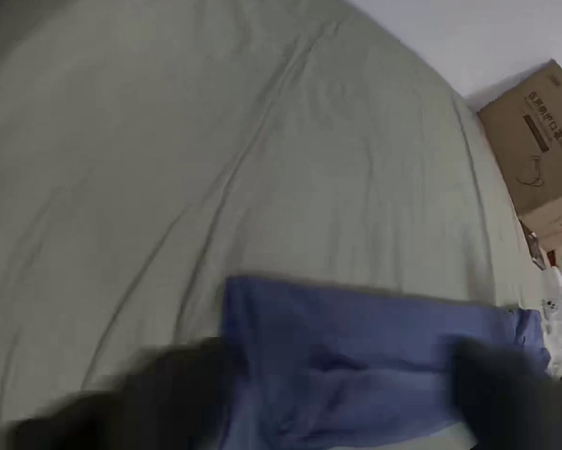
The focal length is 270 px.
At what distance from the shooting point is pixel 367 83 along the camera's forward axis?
1.428ft

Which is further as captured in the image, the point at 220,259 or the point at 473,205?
the point at 473,205

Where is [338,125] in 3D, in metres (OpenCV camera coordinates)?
(0.071, -0.131, 0.333)

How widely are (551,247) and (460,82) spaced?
899 mm

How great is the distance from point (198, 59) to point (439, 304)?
0.410 metres

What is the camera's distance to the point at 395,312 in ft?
0.809

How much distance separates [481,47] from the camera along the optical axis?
70.7 cm

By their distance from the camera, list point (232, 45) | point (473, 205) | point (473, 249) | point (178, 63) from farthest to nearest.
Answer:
point (473, 205) → point (473, 249) → point (232, 45) → point (178, 63)

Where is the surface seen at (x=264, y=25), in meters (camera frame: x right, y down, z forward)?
(-0.043, -0.317, 0.361)

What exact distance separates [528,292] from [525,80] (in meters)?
0.977

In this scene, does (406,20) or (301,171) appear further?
(406,20)

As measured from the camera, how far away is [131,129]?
0.202 m

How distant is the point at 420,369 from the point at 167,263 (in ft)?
0.845

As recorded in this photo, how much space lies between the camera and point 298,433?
166 millimetres

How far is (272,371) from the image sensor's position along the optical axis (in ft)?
0.585

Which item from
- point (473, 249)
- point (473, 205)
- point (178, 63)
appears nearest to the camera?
point (178, 63)

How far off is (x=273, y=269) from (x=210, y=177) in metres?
0.092

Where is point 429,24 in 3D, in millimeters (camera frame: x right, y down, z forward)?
(498, -753, 705)

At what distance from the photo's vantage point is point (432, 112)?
56.7 centimetres

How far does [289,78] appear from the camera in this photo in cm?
32.8

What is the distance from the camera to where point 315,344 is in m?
0.198

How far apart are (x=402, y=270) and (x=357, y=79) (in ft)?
1.135

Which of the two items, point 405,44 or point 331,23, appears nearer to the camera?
point 331,23
